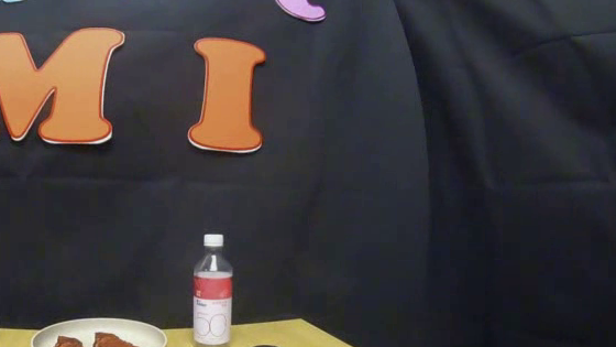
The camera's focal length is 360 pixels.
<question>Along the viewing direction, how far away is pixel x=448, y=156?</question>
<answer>Approximately 34.0 inches.</answer>
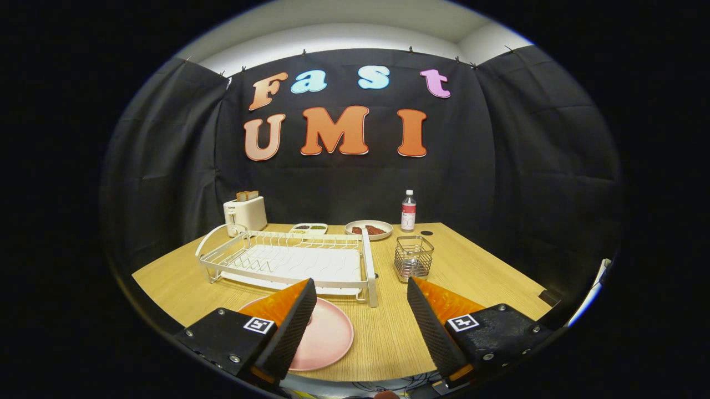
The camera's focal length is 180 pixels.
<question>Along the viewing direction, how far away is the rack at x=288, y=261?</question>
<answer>Approximately 18.0 inches.</answer>
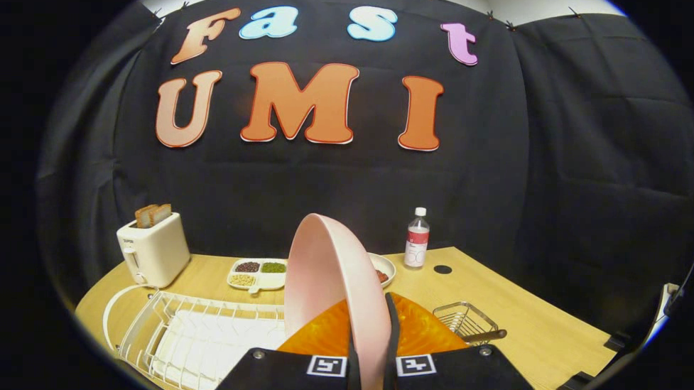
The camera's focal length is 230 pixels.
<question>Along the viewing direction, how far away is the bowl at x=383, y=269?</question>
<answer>Approximately 21.9 inches.</answer>
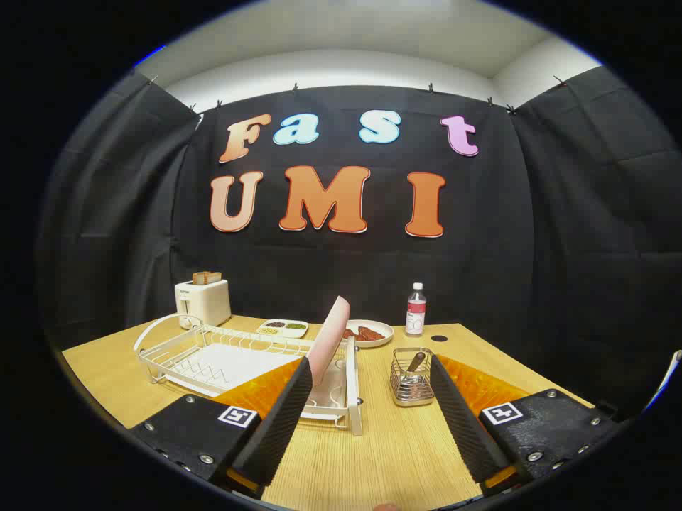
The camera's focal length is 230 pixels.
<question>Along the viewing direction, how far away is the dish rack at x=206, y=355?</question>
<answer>Approximately 17.0 inches.</answer>
